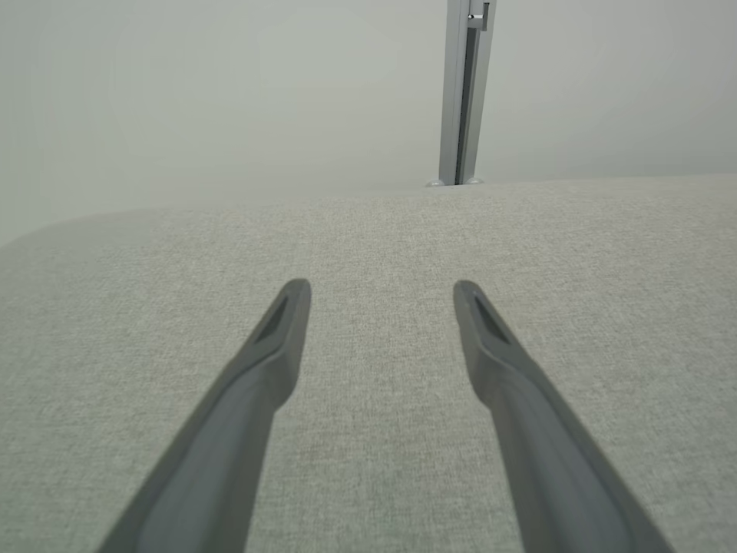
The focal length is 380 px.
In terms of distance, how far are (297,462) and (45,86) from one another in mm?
691

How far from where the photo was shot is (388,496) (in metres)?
0.146

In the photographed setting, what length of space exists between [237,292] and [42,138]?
59.8 centimetres

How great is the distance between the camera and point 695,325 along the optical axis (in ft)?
0.632

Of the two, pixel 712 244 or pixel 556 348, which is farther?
pixel 712 244

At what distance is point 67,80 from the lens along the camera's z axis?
54.9 centimetres

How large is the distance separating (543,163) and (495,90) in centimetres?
16.4

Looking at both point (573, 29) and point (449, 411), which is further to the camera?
point (573, 29)

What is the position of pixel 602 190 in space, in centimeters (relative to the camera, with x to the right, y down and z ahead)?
(20.9, -7.7, 32.0)

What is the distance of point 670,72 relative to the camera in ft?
1.771

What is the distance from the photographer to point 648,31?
0.510 meters

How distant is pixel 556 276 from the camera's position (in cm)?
23.3

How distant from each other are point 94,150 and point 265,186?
0.271m

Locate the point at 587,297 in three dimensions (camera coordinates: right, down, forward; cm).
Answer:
(13.1, 1.3, 21.6)

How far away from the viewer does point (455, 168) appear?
660mm

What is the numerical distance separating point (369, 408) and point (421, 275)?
4.01 inches

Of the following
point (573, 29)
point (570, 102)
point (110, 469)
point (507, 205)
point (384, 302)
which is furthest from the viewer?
point (570, 102)

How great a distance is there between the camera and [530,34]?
52.2 centimetres

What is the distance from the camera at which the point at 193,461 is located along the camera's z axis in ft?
0.208

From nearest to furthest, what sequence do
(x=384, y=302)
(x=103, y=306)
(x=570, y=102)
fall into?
(x=384, y=302), (x=103, y=306), (x=570, y=102)

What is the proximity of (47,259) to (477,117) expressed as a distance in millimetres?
581

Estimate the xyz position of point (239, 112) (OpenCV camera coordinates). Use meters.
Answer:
(-0.199, -0.253, 0.586)

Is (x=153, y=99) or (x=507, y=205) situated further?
(x=153, y=99)
